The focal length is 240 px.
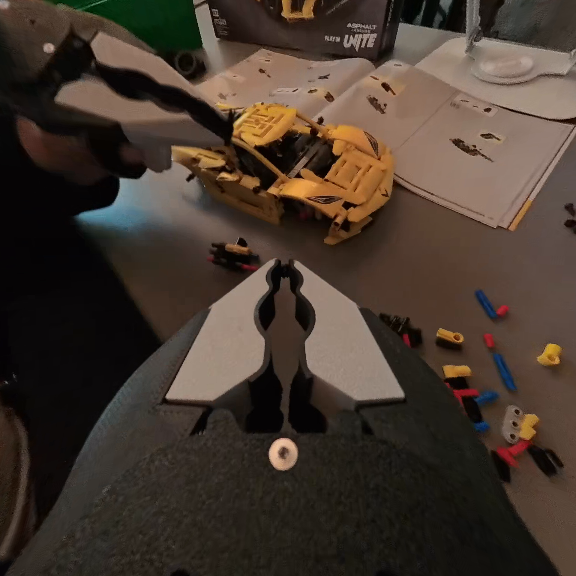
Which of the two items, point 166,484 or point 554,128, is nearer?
point 166,484

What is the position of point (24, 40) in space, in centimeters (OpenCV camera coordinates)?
(-16.6, -15.6, 15.2)

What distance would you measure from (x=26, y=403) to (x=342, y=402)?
0.815 ft

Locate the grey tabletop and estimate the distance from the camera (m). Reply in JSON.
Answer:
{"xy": [421, 265], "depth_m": 0.221}

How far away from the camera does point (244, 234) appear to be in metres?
0.26

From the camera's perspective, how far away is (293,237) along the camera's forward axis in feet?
0.83

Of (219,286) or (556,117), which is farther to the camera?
(556,117)

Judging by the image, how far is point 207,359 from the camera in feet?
0.24

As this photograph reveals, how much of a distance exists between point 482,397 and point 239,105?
47.8 centimetres

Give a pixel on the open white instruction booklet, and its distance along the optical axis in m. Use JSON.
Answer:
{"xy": [467, 140], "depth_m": 0.289}

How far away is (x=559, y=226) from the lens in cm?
22.4

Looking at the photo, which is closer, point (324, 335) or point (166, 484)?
point (166, 484)

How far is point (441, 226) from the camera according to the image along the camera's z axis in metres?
0.24

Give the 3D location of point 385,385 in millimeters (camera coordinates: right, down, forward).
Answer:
(27, 27, 67)

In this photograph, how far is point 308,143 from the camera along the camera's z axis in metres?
0.26

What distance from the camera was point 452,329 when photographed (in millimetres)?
191

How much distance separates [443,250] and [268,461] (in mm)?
242

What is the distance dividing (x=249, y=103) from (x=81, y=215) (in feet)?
0.97

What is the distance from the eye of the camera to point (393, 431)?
0.187 ft
